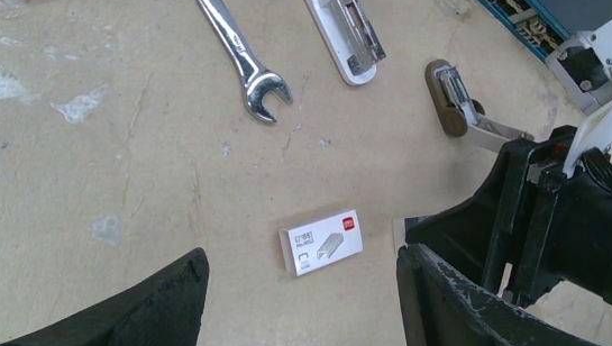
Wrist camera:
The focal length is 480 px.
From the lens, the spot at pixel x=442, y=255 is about 12 inches away.
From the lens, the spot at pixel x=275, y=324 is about 13 inches away.
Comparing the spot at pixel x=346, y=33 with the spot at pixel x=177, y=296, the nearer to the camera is the spot at pixel x=177, y=296.
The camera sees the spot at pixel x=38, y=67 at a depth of 10 inches.
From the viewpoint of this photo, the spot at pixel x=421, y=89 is 16 inches away.
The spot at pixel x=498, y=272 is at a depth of 11 inches.
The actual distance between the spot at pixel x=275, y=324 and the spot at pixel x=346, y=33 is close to 8 inches.
